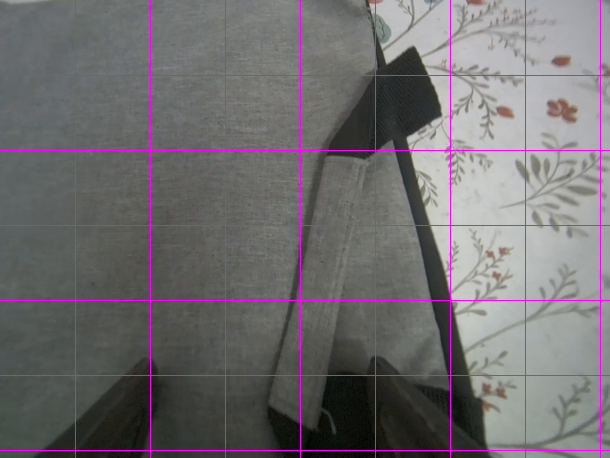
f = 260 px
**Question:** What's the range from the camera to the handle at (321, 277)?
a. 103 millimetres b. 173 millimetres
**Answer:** a.

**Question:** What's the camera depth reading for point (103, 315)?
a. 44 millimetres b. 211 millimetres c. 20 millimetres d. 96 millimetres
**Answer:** d.

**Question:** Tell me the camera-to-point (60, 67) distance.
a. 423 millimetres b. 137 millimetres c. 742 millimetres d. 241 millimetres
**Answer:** b.

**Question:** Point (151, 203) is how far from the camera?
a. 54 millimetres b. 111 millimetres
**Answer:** b.

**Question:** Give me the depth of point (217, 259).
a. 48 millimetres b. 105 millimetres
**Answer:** b.

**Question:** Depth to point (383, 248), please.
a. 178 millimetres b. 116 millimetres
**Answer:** b.

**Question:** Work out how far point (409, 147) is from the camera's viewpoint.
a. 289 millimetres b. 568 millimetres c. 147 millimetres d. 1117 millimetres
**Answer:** c.

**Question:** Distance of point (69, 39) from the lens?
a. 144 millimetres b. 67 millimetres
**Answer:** a.

